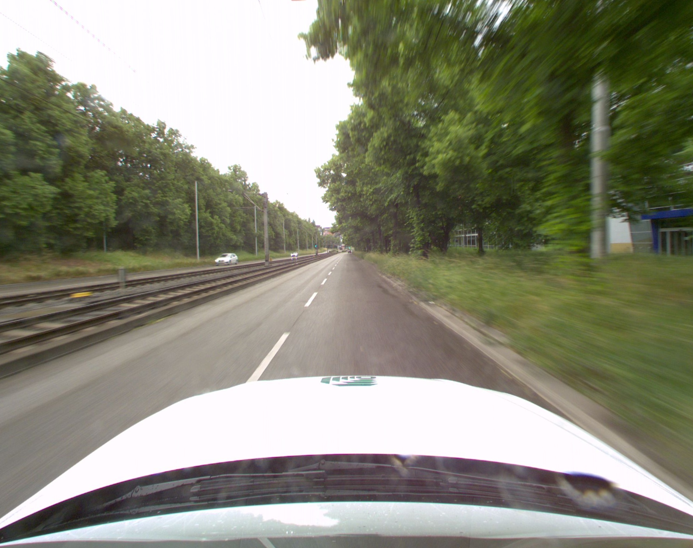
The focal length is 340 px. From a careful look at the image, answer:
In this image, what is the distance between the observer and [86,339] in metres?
5.63

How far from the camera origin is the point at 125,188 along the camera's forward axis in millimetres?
36185

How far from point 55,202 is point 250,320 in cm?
2557

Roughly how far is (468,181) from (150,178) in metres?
37.8

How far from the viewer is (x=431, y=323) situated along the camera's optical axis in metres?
7.06

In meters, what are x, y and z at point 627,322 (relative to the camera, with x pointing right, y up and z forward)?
(3.09, -0.52, 3.81)

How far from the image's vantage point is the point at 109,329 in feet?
20.2

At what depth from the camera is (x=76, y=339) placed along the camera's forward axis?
5484mm

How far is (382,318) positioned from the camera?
7548mm

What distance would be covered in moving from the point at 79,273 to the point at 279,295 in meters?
20.5

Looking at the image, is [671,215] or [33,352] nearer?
[33,352]

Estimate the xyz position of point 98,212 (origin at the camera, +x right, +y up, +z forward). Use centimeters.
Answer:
(-1947, 484, 2616)

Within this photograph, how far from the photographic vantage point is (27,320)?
7099 mm

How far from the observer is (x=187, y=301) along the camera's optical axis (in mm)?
9304

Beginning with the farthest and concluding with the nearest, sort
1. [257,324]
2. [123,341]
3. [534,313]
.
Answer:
1. [257,324]
2. [123,341]
3. [534,313]

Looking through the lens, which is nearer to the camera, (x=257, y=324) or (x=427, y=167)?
(x=257, y=324)

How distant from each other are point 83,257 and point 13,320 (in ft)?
84.7

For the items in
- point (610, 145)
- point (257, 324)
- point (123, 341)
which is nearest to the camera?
point (123, 341)

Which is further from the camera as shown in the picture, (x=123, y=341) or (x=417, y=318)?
(x=417, y=318)

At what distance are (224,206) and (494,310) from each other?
52886mm

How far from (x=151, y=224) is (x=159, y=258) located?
3888 mm

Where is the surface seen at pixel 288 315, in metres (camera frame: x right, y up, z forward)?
(-1.37, -0.95, 8.10)

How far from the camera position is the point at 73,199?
24548 millimetres
